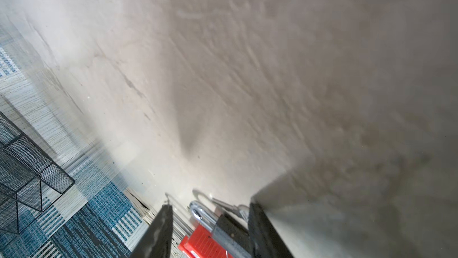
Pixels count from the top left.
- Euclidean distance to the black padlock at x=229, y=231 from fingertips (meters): 0.036
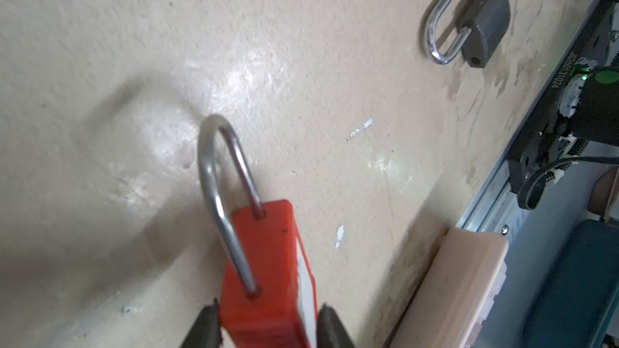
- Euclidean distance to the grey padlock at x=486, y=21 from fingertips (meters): 0.172
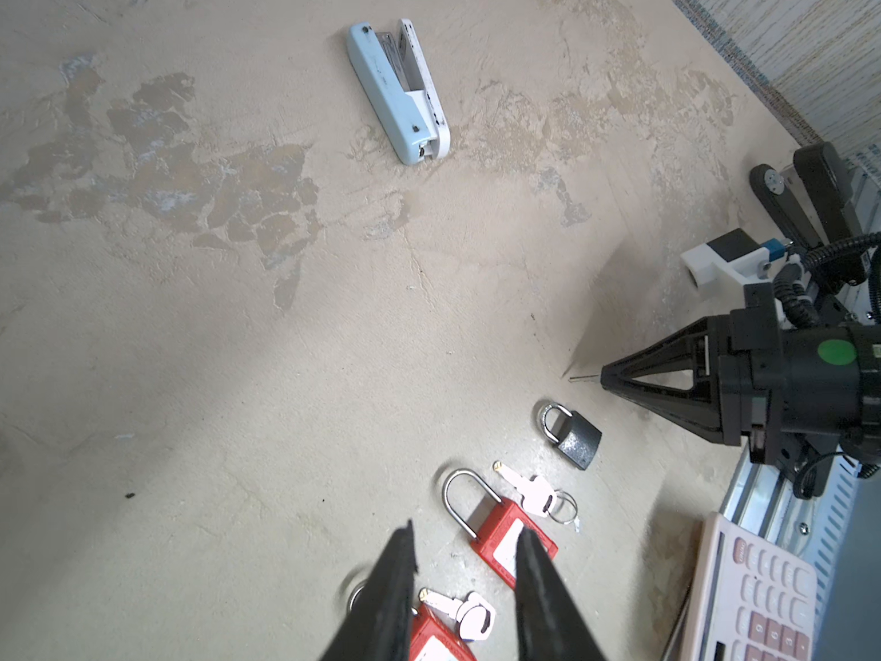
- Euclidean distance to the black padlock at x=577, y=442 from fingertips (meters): 0.215
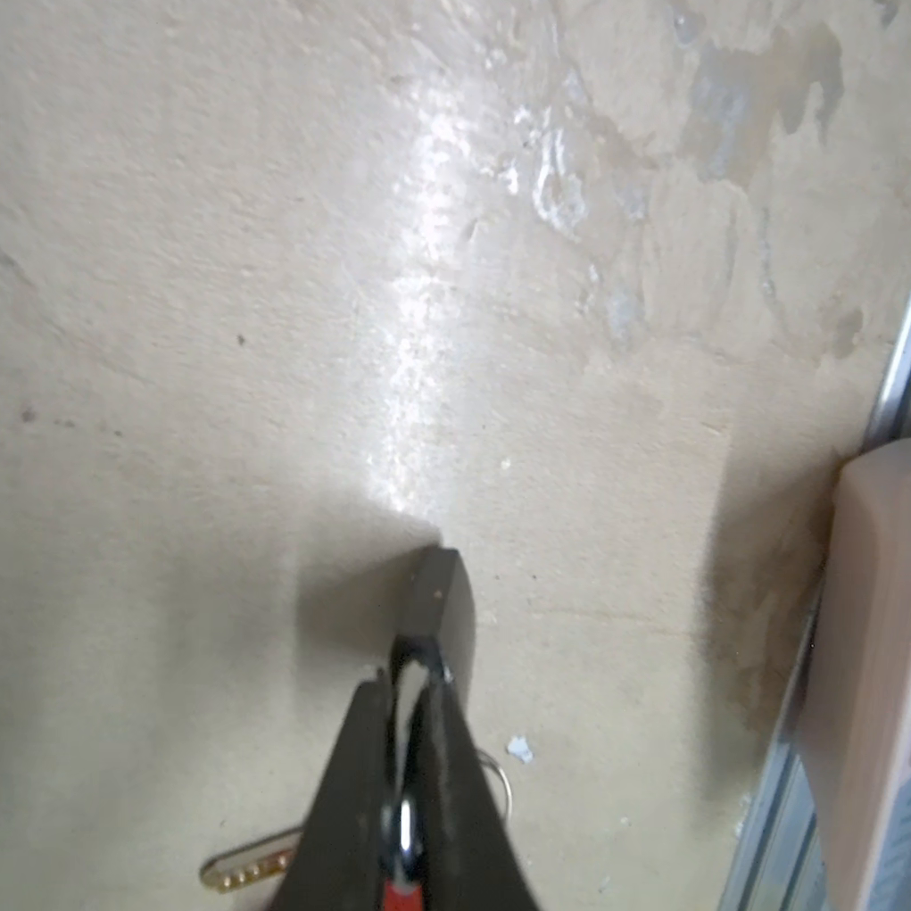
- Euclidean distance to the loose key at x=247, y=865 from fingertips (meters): 0.066
